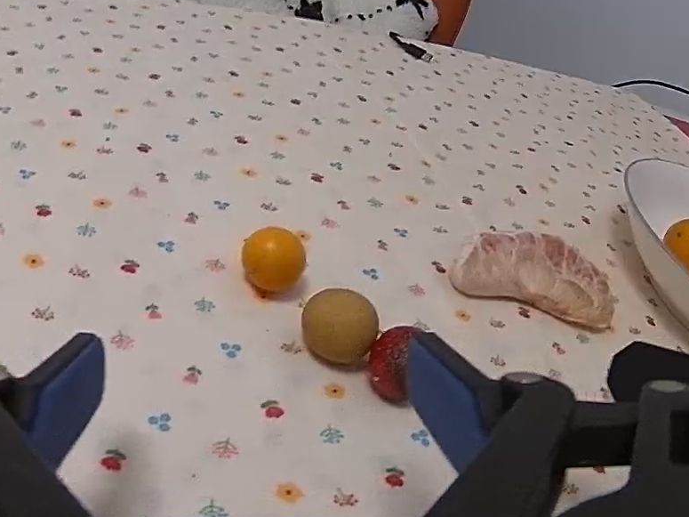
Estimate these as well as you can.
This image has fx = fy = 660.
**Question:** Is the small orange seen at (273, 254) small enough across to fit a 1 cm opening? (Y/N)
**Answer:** N

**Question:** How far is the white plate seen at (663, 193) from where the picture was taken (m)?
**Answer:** It's 0.391 m away.

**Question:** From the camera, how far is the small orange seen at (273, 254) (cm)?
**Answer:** 25.0 cm or so.

